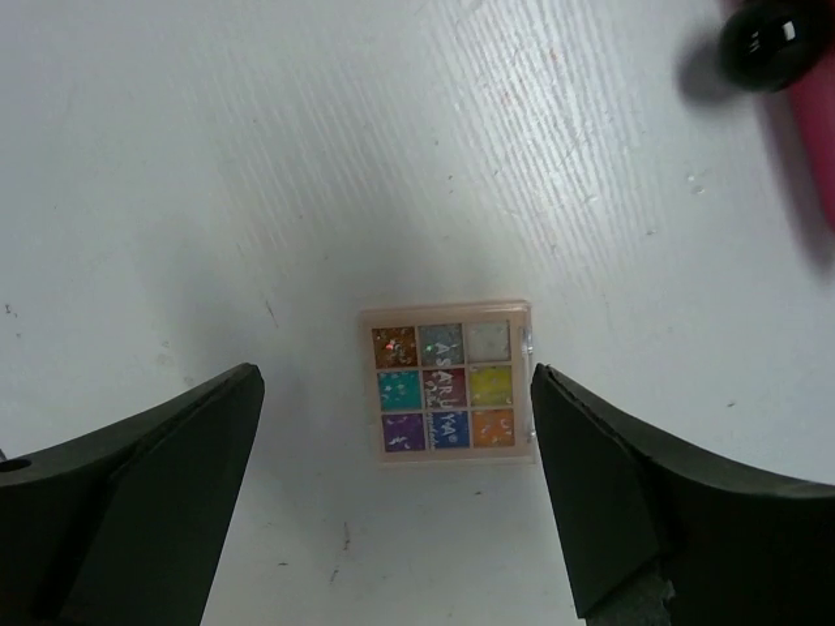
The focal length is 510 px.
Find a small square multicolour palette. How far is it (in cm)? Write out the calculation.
Pixel: (448, 365)
Opposite edges: (445, 307), (448, 459)
Size in pixels = sqrt((448 - 445)**2 + (459 - 307)**2) = 152 px
Actual size ~ 6.8 cm
Depth = focal length * actual size / size in pixels = 510 * 6.8 / 152 = 22.8 cm
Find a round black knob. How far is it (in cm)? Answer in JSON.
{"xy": [775, 39], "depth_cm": 15.0}
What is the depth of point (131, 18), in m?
0.193
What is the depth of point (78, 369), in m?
0.231
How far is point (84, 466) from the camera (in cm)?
7.5
